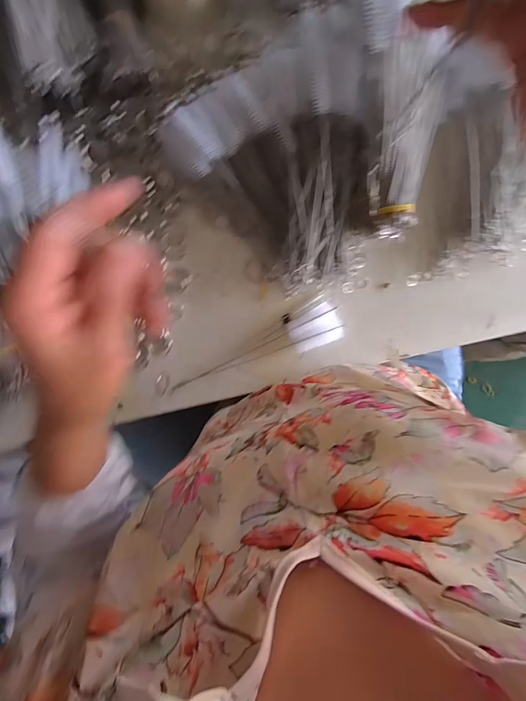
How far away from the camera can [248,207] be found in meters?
0.366

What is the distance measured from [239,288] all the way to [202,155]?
131 millimetres

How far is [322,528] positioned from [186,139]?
345 millimetres

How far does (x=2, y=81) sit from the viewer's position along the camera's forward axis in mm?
358

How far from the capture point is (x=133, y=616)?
0.206 meters

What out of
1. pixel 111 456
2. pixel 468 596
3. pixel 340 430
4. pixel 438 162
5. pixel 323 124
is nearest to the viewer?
pixel 468 596

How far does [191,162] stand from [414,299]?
0.266 m

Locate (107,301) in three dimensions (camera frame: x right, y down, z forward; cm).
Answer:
(-7.8, -2.5, 18.1)

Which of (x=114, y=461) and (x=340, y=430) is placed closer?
(x=340, y=430)

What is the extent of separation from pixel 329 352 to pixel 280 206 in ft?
0.521

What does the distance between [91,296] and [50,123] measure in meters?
0.280

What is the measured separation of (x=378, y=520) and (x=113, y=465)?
0.203 m

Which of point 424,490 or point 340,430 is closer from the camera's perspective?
point 424,490

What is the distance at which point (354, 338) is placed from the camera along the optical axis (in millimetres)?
392

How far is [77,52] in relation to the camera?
0.332 metres

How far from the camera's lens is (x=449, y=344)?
394mm

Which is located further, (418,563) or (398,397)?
(398,397)

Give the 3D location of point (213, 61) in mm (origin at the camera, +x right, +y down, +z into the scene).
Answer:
(-49, -288, 358)

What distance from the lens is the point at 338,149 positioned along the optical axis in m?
0.321

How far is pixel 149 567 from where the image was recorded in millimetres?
227

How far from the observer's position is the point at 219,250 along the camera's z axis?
0.386 m

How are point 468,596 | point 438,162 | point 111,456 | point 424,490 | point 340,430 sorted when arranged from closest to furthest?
point 468,596 < point 424,490 < point 340,430 < point 111,456 < point 438,162

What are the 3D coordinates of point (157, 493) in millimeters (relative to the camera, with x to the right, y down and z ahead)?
(-76, 103, 262)
